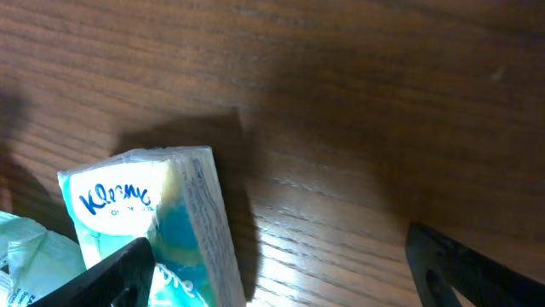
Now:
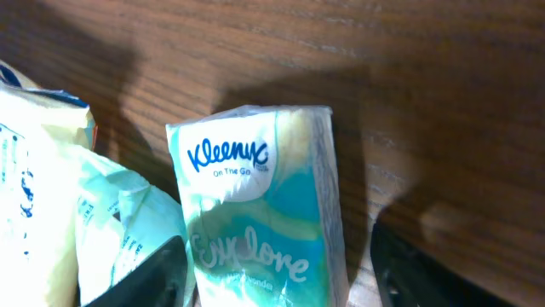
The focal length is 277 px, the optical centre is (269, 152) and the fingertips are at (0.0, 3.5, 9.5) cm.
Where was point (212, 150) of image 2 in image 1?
[106, 193]
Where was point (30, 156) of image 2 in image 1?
out of view
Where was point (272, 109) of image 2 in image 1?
[154, 154]
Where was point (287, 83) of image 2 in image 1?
[172, 128]
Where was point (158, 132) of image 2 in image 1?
[55, 176]
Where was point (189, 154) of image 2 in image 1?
[82, 199]
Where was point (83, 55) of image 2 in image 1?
out of view
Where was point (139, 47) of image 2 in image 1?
[26, 94]
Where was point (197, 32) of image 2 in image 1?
[86, 82]
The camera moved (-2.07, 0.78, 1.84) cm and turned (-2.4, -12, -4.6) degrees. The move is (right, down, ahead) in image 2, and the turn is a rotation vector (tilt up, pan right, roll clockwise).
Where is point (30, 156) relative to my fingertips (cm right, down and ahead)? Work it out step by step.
In image 1: out of view, so can't triangulate
Depth ≈ 12.0 cm
Right of the camera = (x − centre x) × depth / focal length = (30 − 269) × 12.0 / 277 = -10.4 cm
Down from the camera = (y − centre y) × depth / focal length = (156 − 152) × 12.0 / 277 = 0.2 cm
From the fingertips = (right, down, depth) − fingertips = (-10.4, 0.2, 12.0) − (0.0, 3.5, 9.5) = (-10.4, -3.3, 2.5) cm
Is that point where the fingertips would close? no
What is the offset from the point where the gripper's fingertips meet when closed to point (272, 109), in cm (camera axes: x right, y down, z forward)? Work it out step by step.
In image 1: (154, 154)
Lens distortion: small
With the camera's turn undone = (154, 154) rotated by (2.4, 12, 4.6) degrees = (218, 136)
Parallax in x = 218 − 272 = -54 px
Pixels from centre = 218 − 269 = -51 px
Depth = (focal length × move right − pixels from centre × move ahead) / parallax = (277 × (-2.07) − (-51) × 1.84) / (-54) = (-573.39 − (-93.84)) / (-54) = -479.55 / (-54) = 8.9 cm
Right of the camera = (x − centre x) × depth / focal length = (272 − 269) × 8.9 / 277 = 0.1 cm
Down from the camera = (y − centre y) × depth / focal length = (109 − 152) × 8.9 / 277 = -1.4 cm
From the fingertips = (right, down, depth) − fingertips = (0.1, -1.4, 8.9) − (0.0, 3.5, 9.5) = (0.1, -4.9, -0.6) cm
Is that point where the fingertips would close? no
